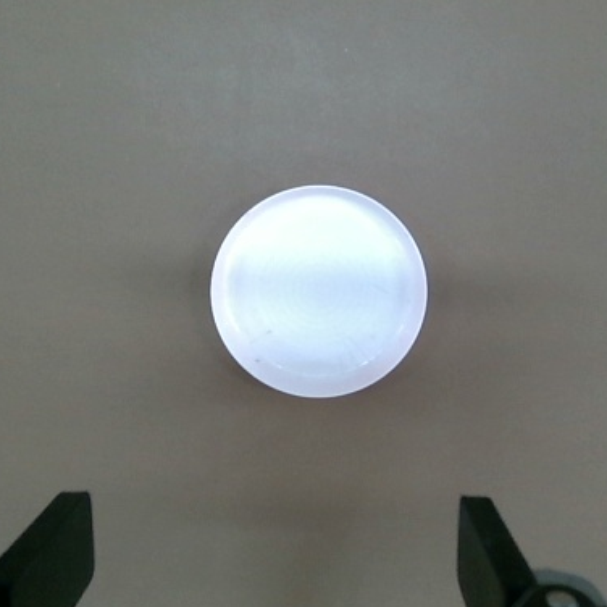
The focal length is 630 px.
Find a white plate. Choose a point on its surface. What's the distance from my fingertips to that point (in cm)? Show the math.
Where the fingertips would meet: pixel (280, 510), depth: about 16.4 cm
White plate: pixel (320, 272), depth: about 54.7 cm
Ahead = object depth - fingertip depth = 54.7 - 16.4 = 38.3 cm
Right of the fingertips: about 0.9 cm
Down from the fingertips: about -7.0 cm
Straight-line distance = sqrt(ahead^2 + right^2 + down^2) = sqrt(38.3^2 + 0.9^2 + (-7.0)^2) = 38.9 cm
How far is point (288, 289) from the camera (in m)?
0.549
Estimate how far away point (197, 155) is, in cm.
53.0
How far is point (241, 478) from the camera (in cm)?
58.2
